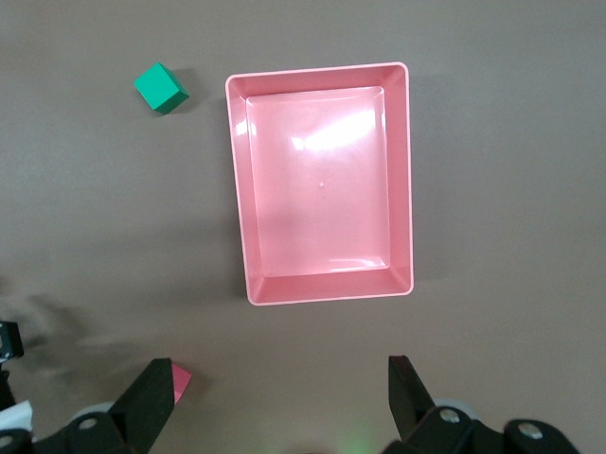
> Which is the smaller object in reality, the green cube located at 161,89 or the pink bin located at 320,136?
green cube
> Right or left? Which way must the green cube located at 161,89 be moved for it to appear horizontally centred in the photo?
right
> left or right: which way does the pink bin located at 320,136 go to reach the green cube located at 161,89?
left
